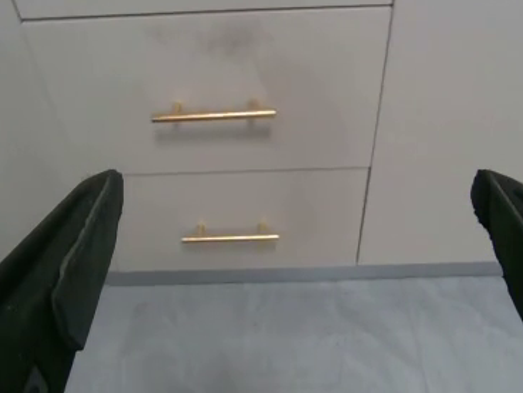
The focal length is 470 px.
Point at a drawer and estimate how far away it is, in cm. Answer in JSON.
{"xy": [294, 59], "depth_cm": 51.3}
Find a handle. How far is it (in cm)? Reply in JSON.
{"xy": [257, 113], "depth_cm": 55.4}
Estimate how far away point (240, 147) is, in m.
0.60
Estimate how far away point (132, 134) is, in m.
0.59
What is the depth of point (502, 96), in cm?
55.2
